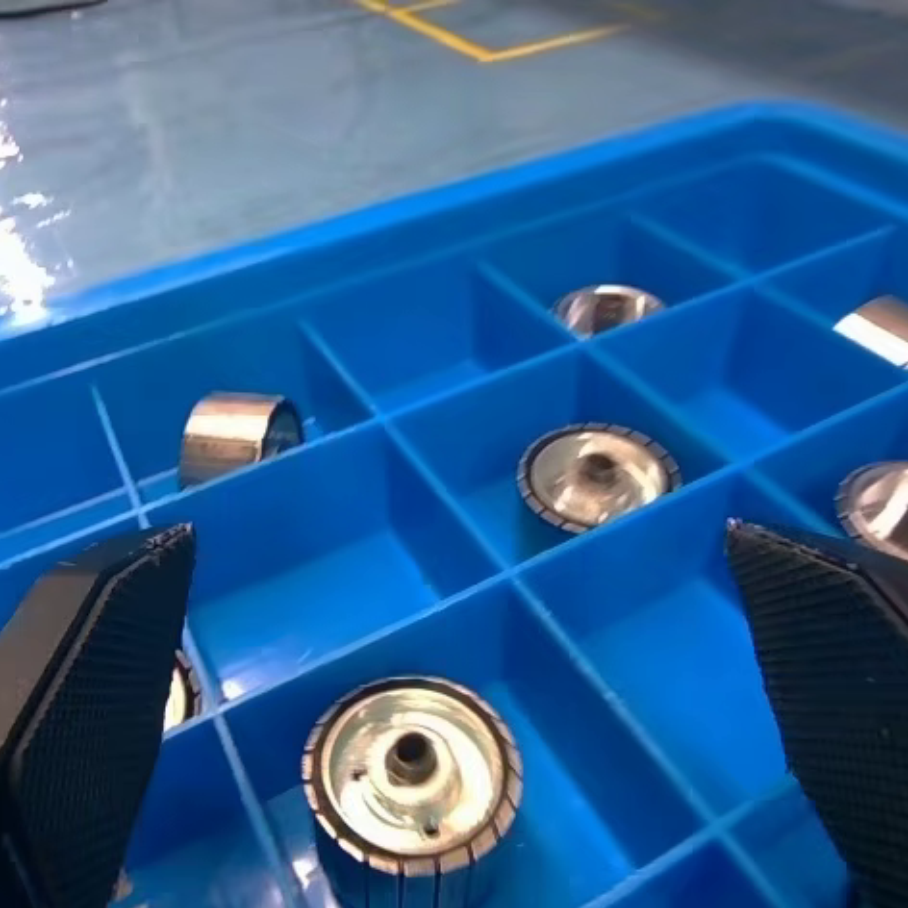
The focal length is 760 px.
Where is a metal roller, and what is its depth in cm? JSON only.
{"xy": [412, 764], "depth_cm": 12.9}
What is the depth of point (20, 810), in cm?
6.0
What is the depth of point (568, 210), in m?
0.220
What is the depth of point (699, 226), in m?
0.244
